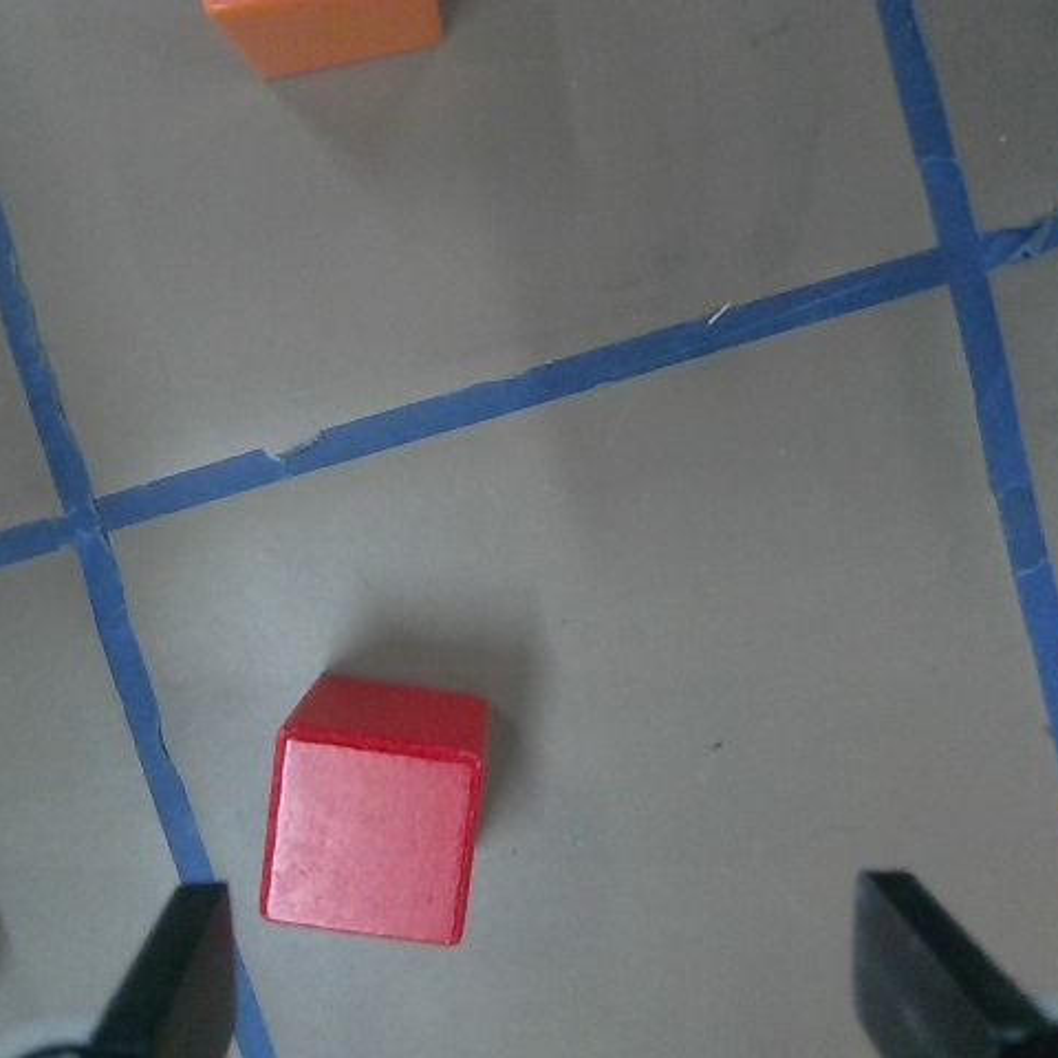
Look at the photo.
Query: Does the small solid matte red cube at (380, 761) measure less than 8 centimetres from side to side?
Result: Yep.
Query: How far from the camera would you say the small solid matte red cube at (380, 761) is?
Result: About 23.9 centimetres.
